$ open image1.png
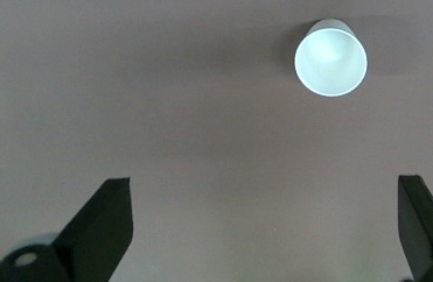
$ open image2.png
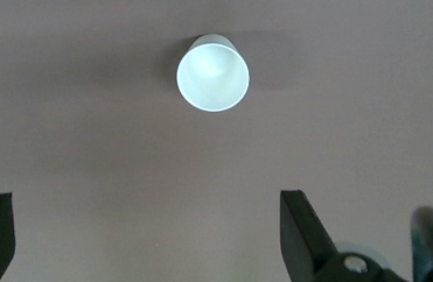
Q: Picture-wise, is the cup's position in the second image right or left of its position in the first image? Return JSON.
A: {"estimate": "left"}
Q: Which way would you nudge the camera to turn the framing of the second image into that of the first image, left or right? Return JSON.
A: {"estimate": "left"}
